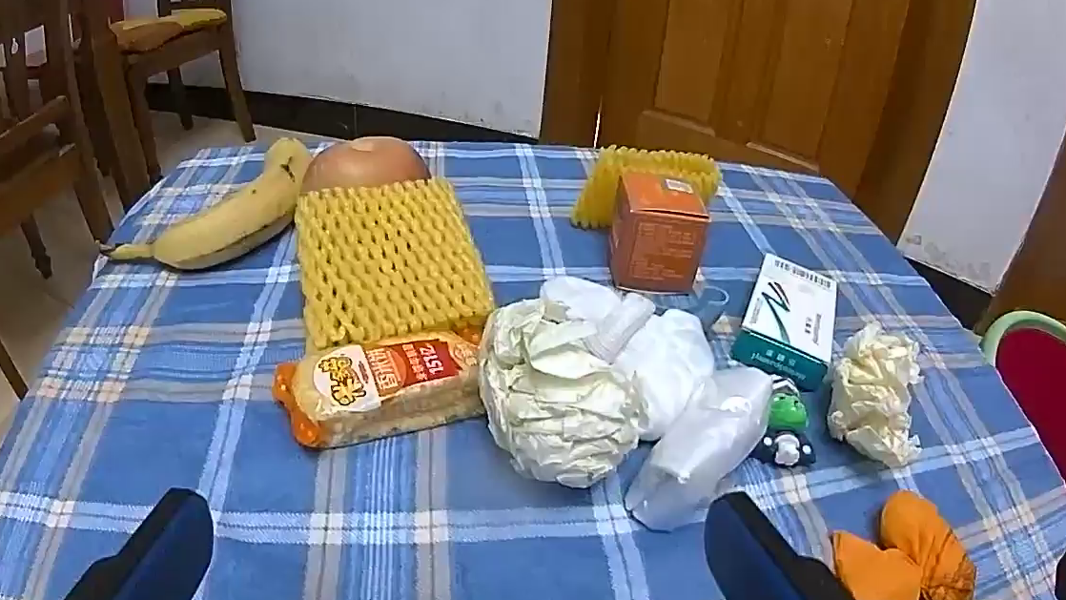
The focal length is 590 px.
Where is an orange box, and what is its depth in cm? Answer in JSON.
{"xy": [657, 235], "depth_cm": 28.5}
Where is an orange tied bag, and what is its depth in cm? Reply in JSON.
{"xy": [910, 568], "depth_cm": 16.1}
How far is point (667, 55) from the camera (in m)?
1.41
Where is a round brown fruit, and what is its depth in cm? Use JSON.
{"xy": [366, 163], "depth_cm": 28.4}
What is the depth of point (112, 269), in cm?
30.9
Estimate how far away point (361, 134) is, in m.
1.72
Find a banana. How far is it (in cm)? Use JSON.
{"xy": [228, 230], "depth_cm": 29.9}
